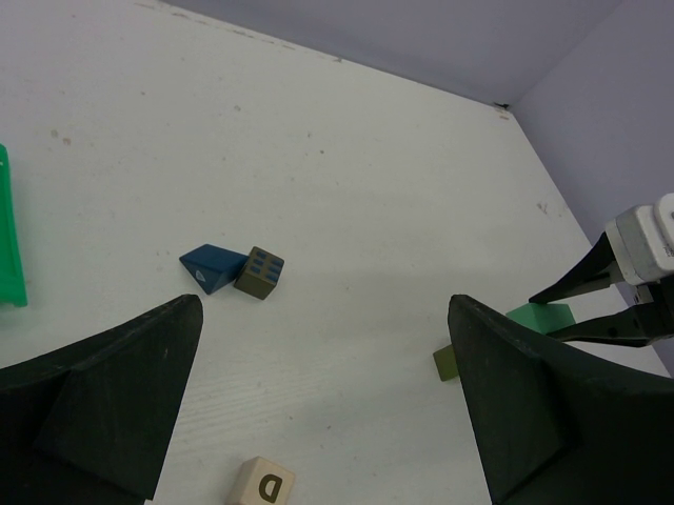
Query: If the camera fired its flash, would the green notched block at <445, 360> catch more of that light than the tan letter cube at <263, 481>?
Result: no
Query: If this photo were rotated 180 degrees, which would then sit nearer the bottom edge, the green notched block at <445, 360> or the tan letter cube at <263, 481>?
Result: the green notched block
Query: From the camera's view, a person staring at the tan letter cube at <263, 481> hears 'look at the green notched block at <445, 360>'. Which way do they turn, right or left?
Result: right
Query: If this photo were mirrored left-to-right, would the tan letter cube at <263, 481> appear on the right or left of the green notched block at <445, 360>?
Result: right
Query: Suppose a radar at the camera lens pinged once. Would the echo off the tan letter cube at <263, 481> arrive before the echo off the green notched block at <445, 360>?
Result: yes
